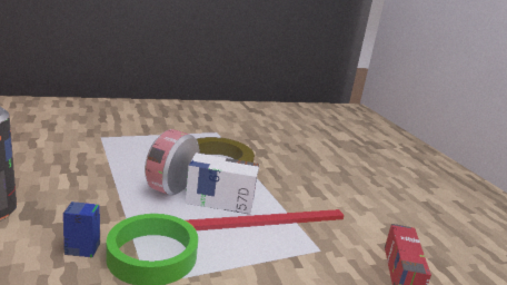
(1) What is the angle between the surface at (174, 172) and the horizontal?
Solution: around 90 deg
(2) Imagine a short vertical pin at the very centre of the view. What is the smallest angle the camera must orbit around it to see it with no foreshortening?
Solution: around 23 deg
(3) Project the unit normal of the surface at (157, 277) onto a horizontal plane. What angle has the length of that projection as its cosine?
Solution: around 0 deg
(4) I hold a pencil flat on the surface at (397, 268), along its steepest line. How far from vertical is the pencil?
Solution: around 1 deg
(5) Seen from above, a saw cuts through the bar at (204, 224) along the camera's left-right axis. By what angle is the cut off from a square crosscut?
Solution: around 69 deg
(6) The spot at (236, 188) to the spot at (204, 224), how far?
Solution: around 64 millimeters
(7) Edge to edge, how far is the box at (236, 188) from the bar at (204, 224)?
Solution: around 11 millimeters
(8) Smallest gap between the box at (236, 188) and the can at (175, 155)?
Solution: around 6 millimeters
